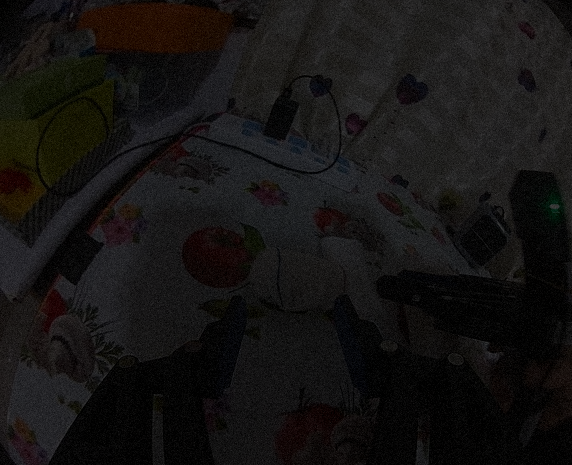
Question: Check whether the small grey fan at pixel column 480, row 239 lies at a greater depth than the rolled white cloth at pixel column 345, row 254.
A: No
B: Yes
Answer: B

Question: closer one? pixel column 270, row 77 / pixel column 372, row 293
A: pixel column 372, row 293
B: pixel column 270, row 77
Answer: A

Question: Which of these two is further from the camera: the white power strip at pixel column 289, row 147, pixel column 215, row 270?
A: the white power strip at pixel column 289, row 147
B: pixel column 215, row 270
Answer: A

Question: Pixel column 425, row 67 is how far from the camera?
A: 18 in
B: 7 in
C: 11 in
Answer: C

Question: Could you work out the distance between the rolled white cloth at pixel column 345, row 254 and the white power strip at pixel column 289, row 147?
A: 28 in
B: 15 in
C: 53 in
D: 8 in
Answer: D

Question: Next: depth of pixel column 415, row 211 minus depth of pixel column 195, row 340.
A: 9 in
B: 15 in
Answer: B

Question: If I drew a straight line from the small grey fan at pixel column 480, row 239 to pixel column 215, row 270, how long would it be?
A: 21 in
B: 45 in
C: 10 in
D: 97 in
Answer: A

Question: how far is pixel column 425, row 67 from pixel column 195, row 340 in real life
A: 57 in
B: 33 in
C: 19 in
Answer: C

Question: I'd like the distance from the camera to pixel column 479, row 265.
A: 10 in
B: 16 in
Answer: B

